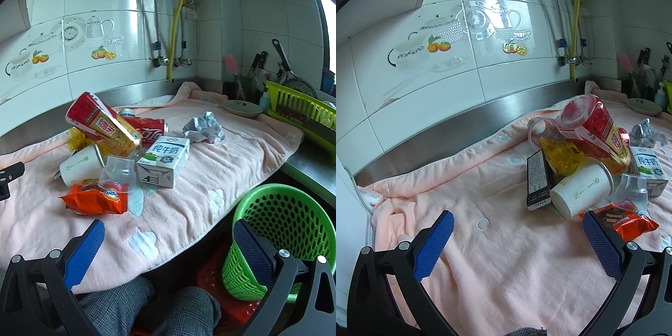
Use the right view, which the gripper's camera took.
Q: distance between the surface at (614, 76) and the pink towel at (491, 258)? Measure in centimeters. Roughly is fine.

roughly 89cm

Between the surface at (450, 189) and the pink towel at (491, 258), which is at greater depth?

The surface at (450, 189) is further.

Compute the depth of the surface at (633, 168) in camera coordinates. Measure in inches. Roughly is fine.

Somewhere near 9in.

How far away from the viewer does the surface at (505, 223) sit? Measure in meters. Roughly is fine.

Its depth is about 0.24m.

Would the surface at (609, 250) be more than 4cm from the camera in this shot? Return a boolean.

True

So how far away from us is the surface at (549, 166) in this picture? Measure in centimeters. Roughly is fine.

The surface at (549, 166) sits about 28cm away.

